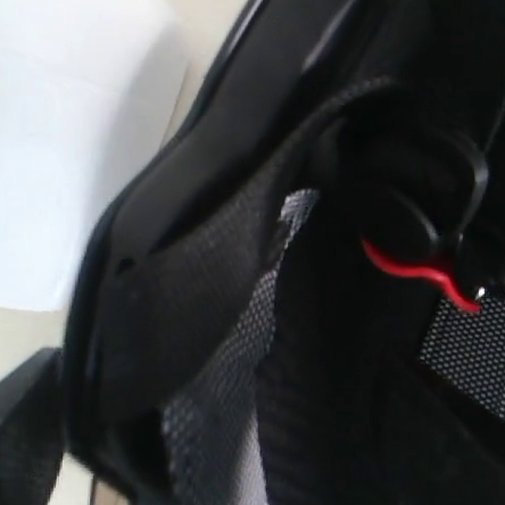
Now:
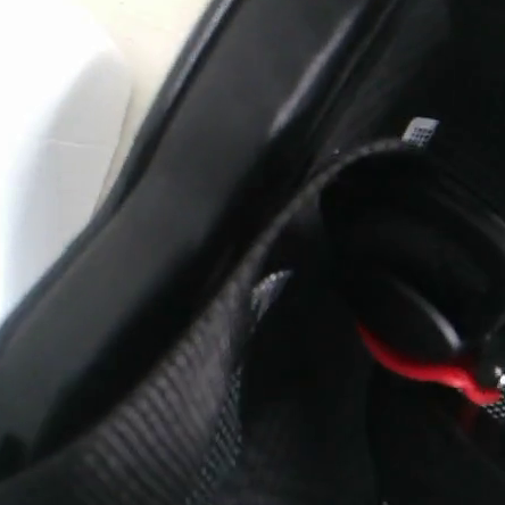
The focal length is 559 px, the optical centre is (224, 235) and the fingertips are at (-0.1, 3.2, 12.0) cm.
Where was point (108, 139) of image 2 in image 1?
[170, 103]
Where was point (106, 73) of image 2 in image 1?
[172, 43]
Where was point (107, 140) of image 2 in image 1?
[169, 104]
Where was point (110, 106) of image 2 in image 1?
[173, 73]
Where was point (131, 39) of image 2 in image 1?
[191, 17]
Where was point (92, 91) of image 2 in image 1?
[161, 58]
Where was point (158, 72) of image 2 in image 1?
[213, 48]
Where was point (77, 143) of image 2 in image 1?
[145, 105]
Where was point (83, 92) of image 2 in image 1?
[155, 58]
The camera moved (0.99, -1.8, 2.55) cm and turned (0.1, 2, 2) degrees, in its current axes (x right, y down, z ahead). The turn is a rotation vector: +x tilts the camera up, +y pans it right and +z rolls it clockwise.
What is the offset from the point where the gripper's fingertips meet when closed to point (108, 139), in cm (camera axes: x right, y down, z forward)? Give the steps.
Same point in image 1: (170, 103)
Lens distortion: small
Corrected for the turn = (170, 103) rotated by (-0.1, -2, -2) degrees = (146, 106)
Disparity in x = 146 - 108 = 38 px
Pixels from centre = 146 - 224 = -78 px
Depth = (focal length × move right - pixels from centre × move ahead) / disparity = (559 × 0.99 - (-78) × 2.55) / 38 = (553.41 - (-198.9)) / 38 = 752.31 / 38 = 19.8 cm
Right of the camera = (x - centre x) × depth / focal length = (108 - 224) × 19.8 / 559 = -4.1 cm
Down from the camera = (y - centre y) × depth / focal length = (139 - 235) × 19.8 / 559 = -3.4 cm
From the fingertips = (right, down, depth) - fingertips = (-4.1, -3.4, 19.8) - (-0.1, 3.2, 12.0) = (-4.0, -6.6, 7.8) cm
Between the fingers? no
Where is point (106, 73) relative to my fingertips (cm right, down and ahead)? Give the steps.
Same point in image 1: (172, 43)
Lens distortion: small
Corrected for the turn = (172, 43) rotated by (-0.1, -2, -2) degrees = (146, 46)
Disparity in x = 146 - 106 = 40 px
Pixels from centre = 146 - 224 = -78 px
Depth = (focal length × move right - pixels from centre × move ahead) / disparity = (559 × 0.99 - (-78) × 2.55) / 40 = (553.41 - (-198.9)) / 40 = 752.31 / 40 = 18.8 cm
Right of the camera = (x - centre x) × depth / focal length = (106 - 224) × 18.8 / 559 = -4.0 cm
Down from the camera = (y - centre y) × depth / focal length = (73 - 235) × 18.8 / 559 = -5.4 cm
From the fingertips = (right, down, depth) - fingertips = (-4.0, -5.4, 18.8) - (-0.1, 3.2, 12.0) = (-3.9, -8.6, 6.8) cm
Between the fingers? no
